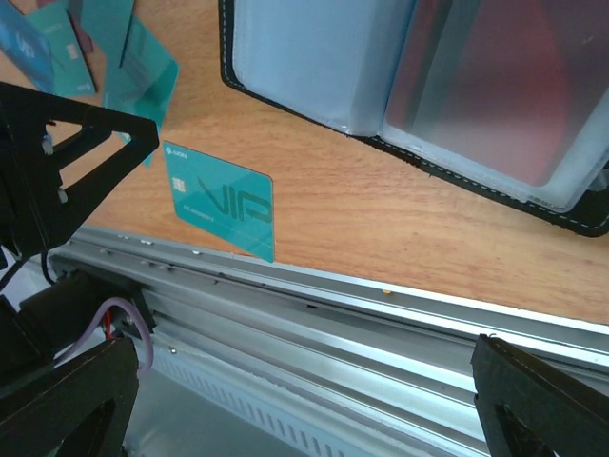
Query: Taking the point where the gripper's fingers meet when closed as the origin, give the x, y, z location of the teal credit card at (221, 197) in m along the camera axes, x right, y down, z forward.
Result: [-0.046, -0.050, 0.118]
